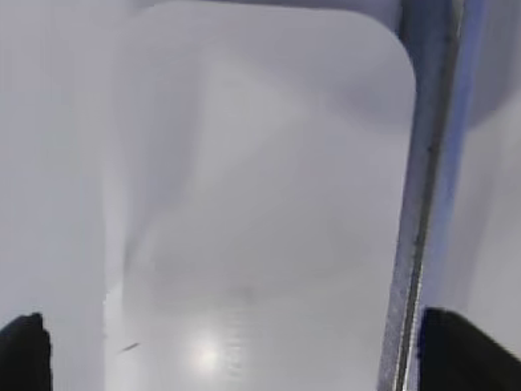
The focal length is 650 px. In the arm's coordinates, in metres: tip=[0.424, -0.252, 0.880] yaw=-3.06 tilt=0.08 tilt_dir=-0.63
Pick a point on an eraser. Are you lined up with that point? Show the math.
Eraser: at (253, 269)
Where the gripper would land: (234, 303)
Error right in the picture ≈ 0.004 m
Error up in the picture ≈ 0.008 m
Picture right, in the arm's axes = (cos(yaw), sin(yaw)) = (cos(-3.06), sin(-3.06)) = (-0.997, -0.082)
Picture up, in the arm's axes = (-sin(yaw), cos(yaw)) = (0.082, -0.997)
Move = error right · picture right + error up · picture up = 0.004 · (-0.997, -0.082) + 0.008 · (0.082, -0.997) = (-0.003, -0.008) m
New position = tip + move = (0.424, -0.252) + (-0.003, -0.008) = (0.421, -0.260) m
Length of the move = √((-0.003)² + (-0.008)²) = 0.009 m
Lined up (within 0.02 m)? 0.009 < 0.02, so yes
